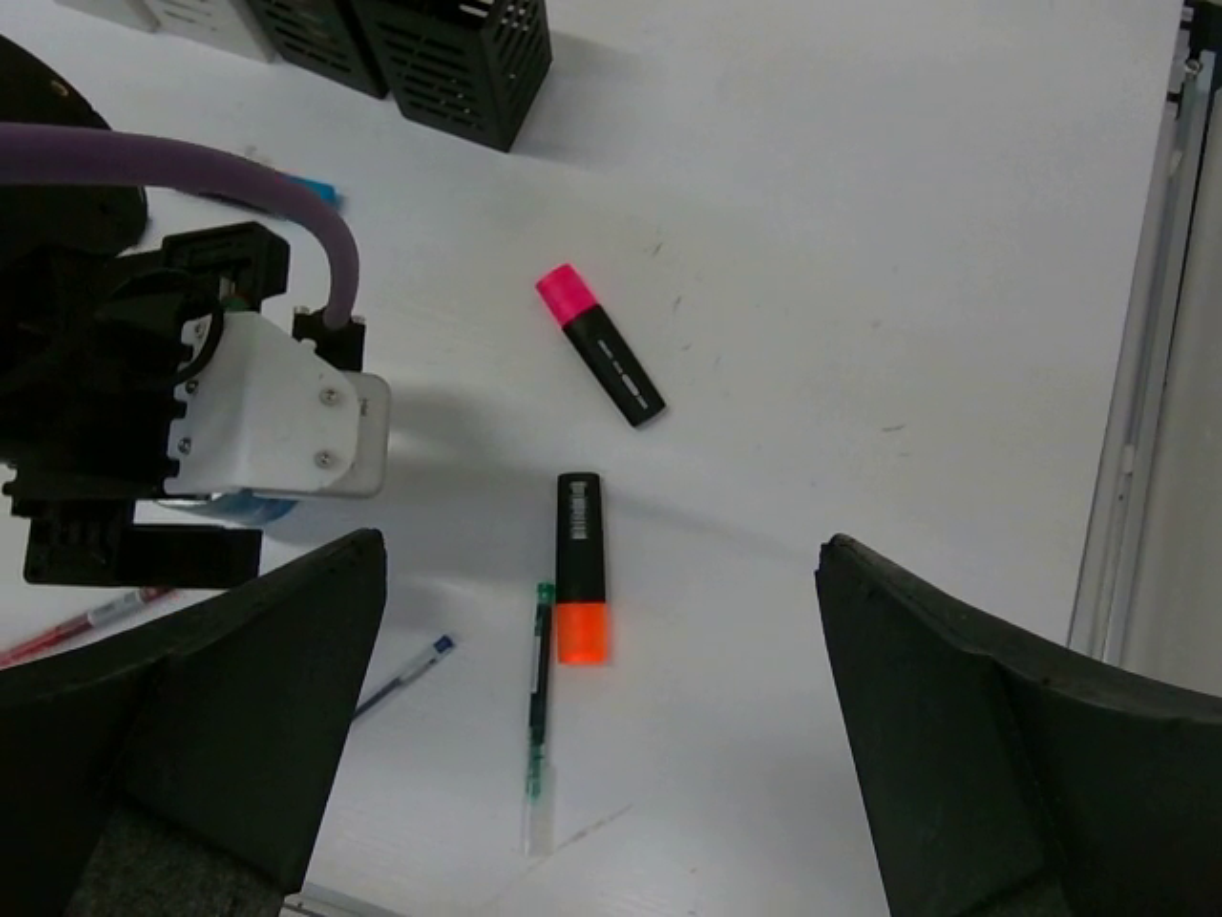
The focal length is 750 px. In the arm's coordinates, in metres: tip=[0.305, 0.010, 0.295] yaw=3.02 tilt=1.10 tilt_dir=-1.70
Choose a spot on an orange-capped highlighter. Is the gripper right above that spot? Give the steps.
Orange-capped highlighter: pixel (583, 640)
Where the gripper would land: (615, 601)
Error right in the picture ≈ -0.017 m
Error up in the picture ≈ -0.021 m
Picture right, in the arm's axes = (cos(yaw), sin(yaw)) = (cos(3.02), sin(3.02)) = (-0.993, 0.121)
Picture up, in the arm's axes = (-sin(yaw), cos(yaw)) = (-0.121, -0.993)
Move = error right × picture right + error up × picture up = -0.017 × (-0.993, 0.121) + (-0.021) × (-0.121, -0.993) = (0.019, 0.019) m
New position = tip + move = (0.305, 0.010) + (0.019, 0.019) = (0.324, 0.029) m
Length of the move = √(0.019² + 0.019²) = 0.027 m
Lined up (within 0.02 m)? 0.027 ≥ 0.02, so no
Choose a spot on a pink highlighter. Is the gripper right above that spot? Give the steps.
Pink highlighter: pixel (592, 333)
Where the gripper would land: (615, 601)
Error right in the picture ≈ -0.015 m
Error up in the picture ≈ 0.152 m
Picture right, in the arm's axes = (cos(yaw), sin(yaw)) = (cos(3.02), sin(3.02)) = (-0.993, 0.121)
Picture up, in the arm's axes = (-sin(yaw), cos(yaw)) = (-0.121, -0.993)
Move = error right × picture right + error up × picture up = -0.015 × (-0.993, 0.121) + 0.152 × (-0.121, -0.993) = (-0.003, -0.153) m
New position = tip + move = (0.305, 0.010) + (-0.003, -0.153) = (0.302, -0.143) m
Length of the move = √((-0.003)² + (-0.153)²) = 0.153 m
Lined up (within 0.02 m)? 0.153 ≥ 0.02, so no
